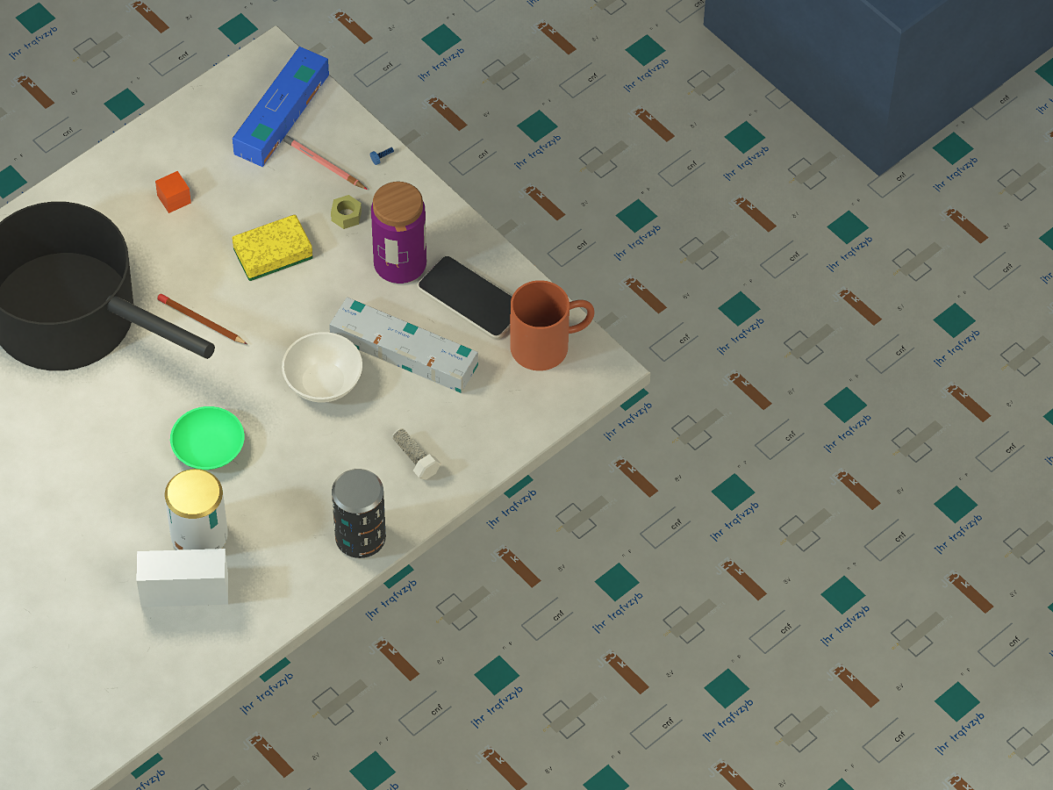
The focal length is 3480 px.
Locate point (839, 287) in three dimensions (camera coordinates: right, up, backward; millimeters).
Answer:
(500, 172, -5568)

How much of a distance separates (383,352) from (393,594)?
0.70 metres

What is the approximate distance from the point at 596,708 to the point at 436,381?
28.77 inches

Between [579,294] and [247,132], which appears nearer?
[247,132]

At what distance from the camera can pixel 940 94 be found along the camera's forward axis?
5.63 m

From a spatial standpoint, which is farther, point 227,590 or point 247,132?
point 247,132

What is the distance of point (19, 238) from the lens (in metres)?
4.70

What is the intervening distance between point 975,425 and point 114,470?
1506mm

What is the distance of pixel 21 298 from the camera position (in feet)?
15.48

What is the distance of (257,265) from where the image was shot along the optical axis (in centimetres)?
472.1

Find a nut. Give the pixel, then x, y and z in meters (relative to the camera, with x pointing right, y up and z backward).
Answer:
(346, 219), at (-0.247, 0.241, -4.775)

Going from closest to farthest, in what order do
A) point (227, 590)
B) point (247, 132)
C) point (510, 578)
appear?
1. point (227, 590)
2. point (247, 132)
3. point (510, 578)

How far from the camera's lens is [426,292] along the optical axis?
4725 mm

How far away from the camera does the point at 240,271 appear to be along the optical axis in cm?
475.1

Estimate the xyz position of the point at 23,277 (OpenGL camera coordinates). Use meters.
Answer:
(-0.685, 0.159, -4.737)

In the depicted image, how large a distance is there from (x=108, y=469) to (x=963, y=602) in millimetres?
1402

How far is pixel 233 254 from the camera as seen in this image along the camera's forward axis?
4766 mm

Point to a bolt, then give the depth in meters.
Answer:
(417, 455), 4.565 meters

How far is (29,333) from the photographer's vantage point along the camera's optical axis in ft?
15.05
